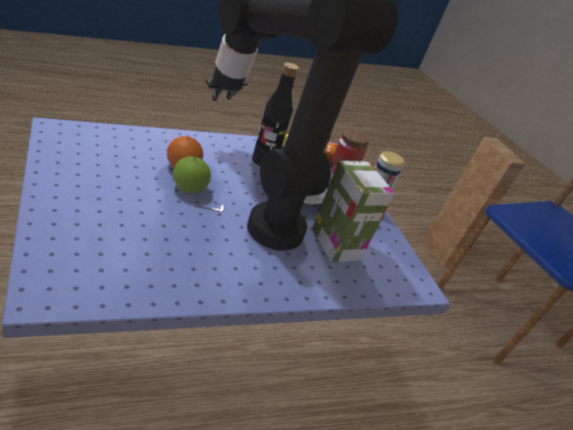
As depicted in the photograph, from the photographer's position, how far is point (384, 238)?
1043 mm

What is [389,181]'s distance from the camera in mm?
1050

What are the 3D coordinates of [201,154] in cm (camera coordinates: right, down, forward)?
(-17.5, -12.5, 101.6)

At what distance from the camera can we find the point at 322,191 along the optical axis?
2.904ft

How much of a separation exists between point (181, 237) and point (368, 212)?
335mm

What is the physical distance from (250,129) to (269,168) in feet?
6.86

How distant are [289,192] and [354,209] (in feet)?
0.39

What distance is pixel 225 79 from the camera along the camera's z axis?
1015 millimetres

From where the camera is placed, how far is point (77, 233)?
81.1 cm

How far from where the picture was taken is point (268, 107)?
1063 millimetres

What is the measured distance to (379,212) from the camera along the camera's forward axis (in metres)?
0.89

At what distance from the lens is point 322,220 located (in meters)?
0.96

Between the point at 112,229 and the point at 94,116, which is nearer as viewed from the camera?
the point at 112,229

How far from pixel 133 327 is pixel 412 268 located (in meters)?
0.55

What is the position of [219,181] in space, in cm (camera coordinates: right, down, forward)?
(-14.2, -7.1, 104.4)

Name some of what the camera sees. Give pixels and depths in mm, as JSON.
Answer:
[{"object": "box", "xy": [351, 210], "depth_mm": 869}, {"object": "bottle", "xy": [276, 115], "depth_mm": 1060}]

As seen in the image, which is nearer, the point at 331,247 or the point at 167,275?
the point at 167,275
